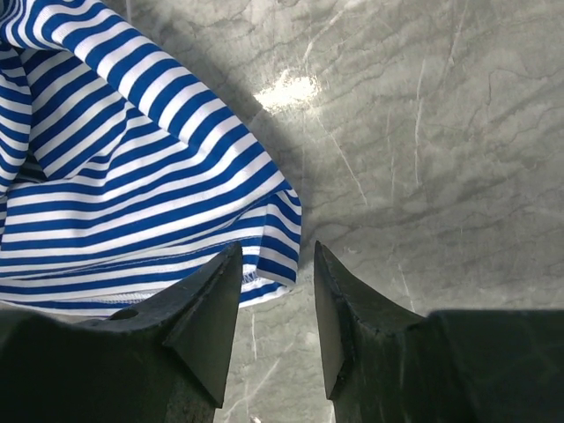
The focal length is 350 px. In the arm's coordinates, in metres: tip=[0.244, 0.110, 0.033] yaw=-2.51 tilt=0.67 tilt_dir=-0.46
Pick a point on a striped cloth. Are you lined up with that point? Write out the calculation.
Striped cloth: pixel (132, 175)
Going straight down, the gripper lands at: (277, 252)
Error right in the image ≈ -0.079 m
Error up in the image ≈ 0.027 m
Image right, in the arm's axes = (cos(yaw), sin(yaw)) = (cos(-2.51), sin(-2.51)) = (-0.807, -0.590)
Image up, in the arm's axes = (-sin(yaw), cos(yaw)) = (0.590, -0.807)
Move = error right × image right + error up × image up = -0.079 × (-0.807, -0.590) + 0.027 × (0.590, -0.807) = (0.080, 0.025) m
Goal = tip + move = (0.244, 0.110) + (0.080, 0.025) = (0.324, 0.135) m
Length of the move = √(0.080² + 0.025²) = 0.084 m
Lined up (within 0.02 m)? 0.084 ≥ 0.02, so no
